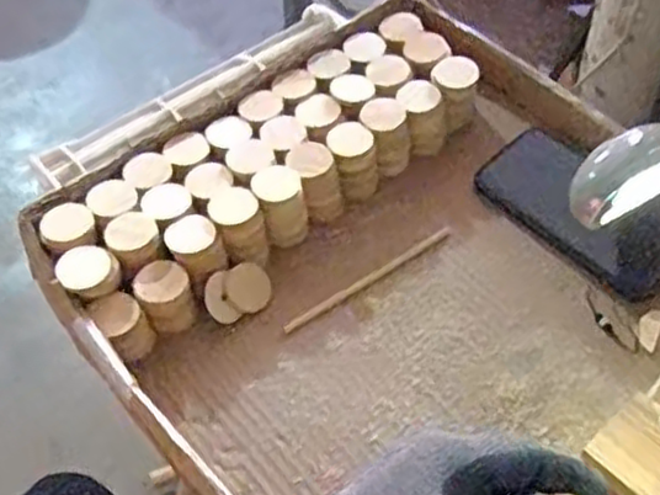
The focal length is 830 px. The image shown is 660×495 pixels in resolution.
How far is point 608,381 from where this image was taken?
549 mm

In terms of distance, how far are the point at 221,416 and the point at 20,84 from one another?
4.713ft

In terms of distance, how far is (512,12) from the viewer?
1.861 m

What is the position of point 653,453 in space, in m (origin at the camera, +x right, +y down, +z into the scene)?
(0.192, 0.123, 0.493)

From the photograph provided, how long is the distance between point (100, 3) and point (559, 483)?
64.42 inches

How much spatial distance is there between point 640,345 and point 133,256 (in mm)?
346

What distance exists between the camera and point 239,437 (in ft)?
1.756

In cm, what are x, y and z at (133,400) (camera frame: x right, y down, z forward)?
(-11.9, 9.3, 50.6)

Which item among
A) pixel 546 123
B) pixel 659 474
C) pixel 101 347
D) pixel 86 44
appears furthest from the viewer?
pixel 86 44

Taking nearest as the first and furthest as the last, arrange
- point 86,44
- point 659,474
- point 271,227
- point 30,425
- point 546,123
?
point 659,474, point 271,227, point 546,123, point 30,425, point 86,44

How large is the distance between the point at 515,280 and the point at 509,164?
4.06 inches

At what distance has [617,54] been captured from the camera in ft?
3.443

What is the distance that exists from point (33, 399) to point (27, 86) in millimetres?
765

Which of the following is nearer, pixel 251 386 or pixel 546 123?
pixel 251 386

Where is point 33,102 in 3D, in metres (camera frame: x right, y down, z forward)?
(-0.619, -0.303, 1.755)

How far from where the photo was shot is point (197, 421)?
53.9 centimetres

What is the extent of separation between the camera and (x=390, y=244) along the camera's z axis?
0.623m

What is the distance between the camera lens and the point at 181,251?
1.876 ft

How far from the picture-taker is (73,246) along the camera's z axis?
571 millimetres

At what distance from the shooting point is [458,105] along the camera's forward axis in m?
0.663

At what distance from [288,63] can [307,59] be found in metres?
0.016

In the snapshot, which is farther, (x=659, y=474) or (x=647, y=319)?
(x=647, y=319)

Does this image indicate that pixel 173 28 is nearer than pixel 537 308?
No
